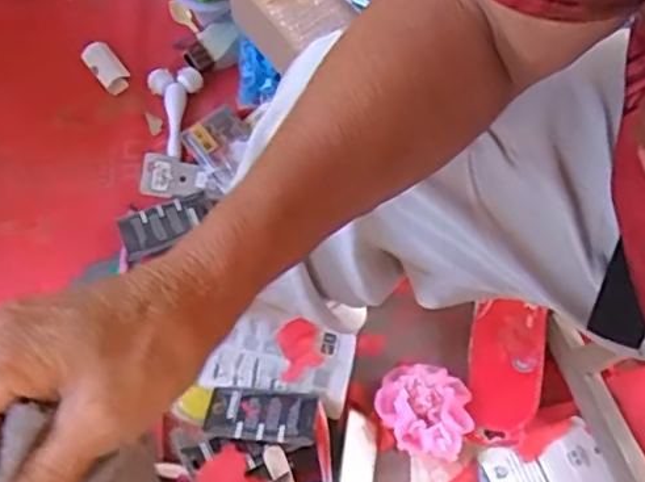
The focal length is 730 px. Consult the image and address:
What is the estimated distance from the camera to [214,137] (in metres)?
0.87

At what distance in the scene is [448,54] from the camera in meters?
0.33

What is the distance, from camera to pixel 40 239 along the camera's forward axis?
858mm

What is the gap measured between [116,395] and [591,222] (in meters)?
0.28

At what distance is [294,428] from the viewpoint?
715 mm

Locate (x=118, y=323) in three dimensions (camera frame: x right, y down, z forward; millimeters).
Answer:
(-69, 28, 245)

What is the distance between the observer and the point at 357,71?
0.32 m

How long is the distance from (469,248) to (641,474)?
0.43 metres

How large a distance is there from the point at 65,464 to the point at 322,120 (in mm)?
164

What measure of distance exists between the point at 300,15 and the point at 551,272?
23.02 inches

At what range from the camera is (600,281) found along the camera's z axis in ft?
1.36

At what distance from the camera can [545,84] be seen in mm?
376

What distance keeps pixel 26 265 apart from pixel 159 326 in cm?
65.3

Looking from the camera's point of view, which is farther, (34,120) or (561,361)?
(34,120)

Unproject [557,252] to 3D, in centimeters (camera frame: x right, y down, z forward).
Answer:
(13.1, 0.7, 41.1)

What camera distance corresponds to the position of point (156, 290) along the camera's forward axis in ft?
0.85

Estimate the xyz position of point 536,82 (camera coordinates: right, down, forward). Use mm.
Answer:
(109, -81, 375)

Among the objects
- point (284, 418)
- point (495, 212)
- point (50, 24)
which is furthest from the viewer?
point (50, 24)

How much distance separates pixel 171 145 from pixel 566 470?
573 mm

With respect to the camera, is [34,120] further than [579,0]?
Yes

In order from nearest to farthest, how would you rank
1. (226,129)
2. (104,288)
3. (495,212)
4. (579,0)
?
(104,288) → (579,0) → (495,212) → (226,129)

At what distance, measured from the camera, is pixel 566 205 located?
0.40m

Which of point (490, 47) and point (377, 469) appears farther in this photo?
point (377, 469)
